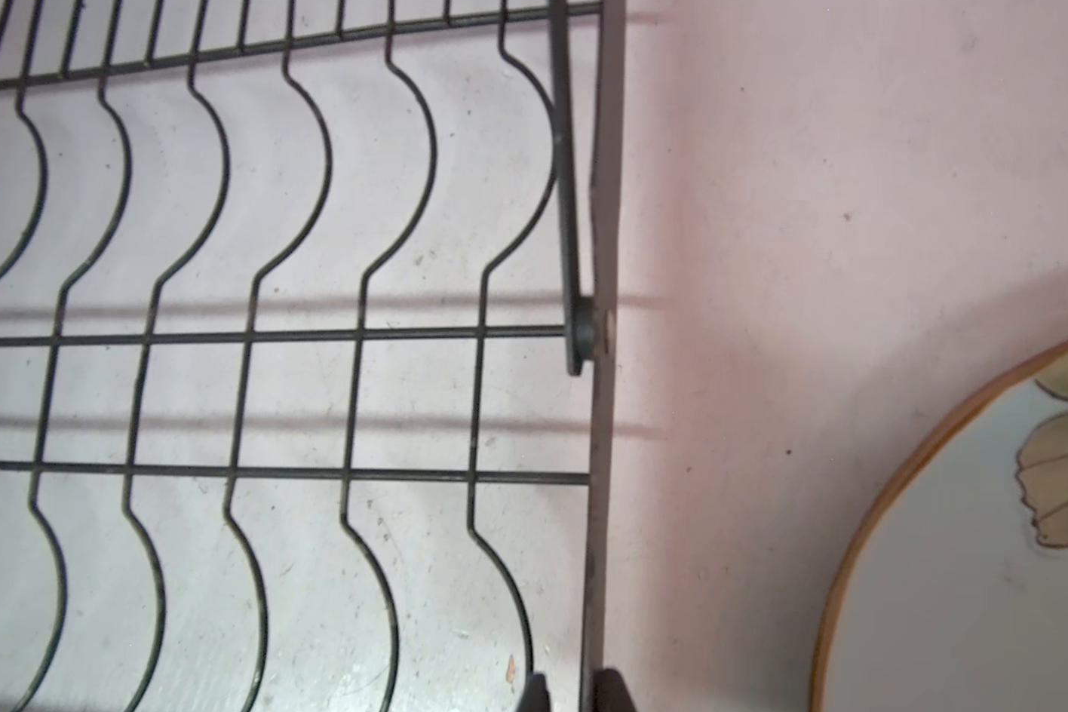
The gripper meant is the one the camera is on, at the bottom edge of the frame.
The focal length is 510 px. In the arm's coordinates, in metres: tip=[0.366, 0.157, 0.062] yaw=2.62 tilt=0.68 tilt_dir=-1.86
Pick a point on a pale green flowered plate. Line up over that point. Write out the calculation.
Pale green flowered plate: at (1044, 624)
Spot straight below the gripper: (588, 642)
Offset right in the picture ≈ 0.108 m
Offset up in the picture ≈ 0.007 m
Picture right, in the arm's axes = (cos(yaw), sin(yaw)) = (cos(2.62), sin(2.62)) = (-0.867, 0.498)
Picture up, in the arm's axes = (-sin(yaw), cos(yaw)) = (-0.498, -0.867)
Move = offset right × picture right + offset up × picture up = 0.108 × (-0.867, 0.498) + 0.007 × (-0.498, -0.867) = (-0.097, 0.048) m
Target = tip + move = (0.366, 0.157) + (-0.097, 0.048) = (0.269, 0.205) m
Length of the move = √((-0.097)² + 0.048²) = 0.108 m
Lined up already (within 0.02 m)? 0.108 ≥ 0.02, so no
